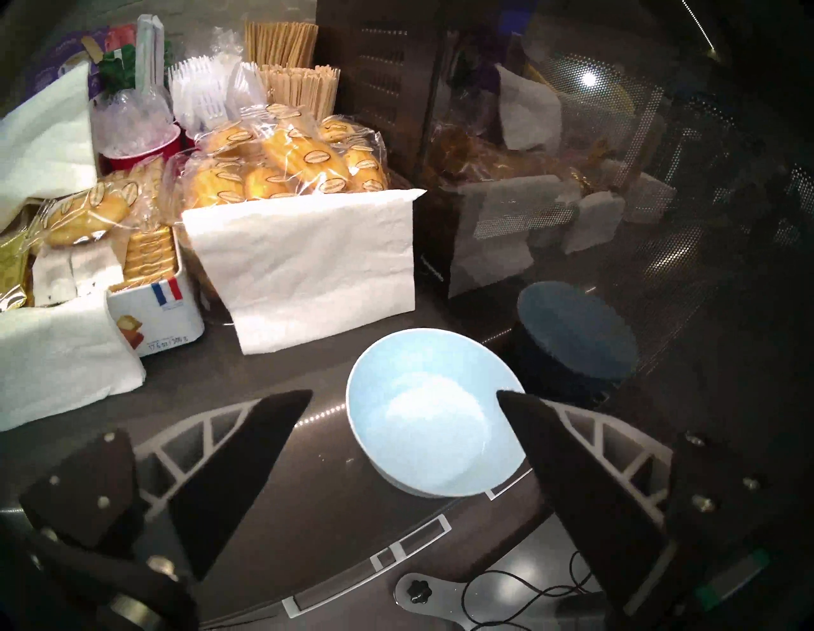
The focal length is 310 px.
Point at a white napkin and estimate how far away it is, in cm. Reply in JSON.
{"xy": [309, 268], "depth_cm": 24.1}
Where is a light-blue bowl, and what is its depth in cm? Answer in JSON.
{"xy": [431, 426], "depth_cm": 22.8}
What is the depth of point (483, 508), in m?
0.94
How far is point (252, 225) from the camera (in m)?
0.20
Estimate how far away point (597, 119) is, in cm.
15.6
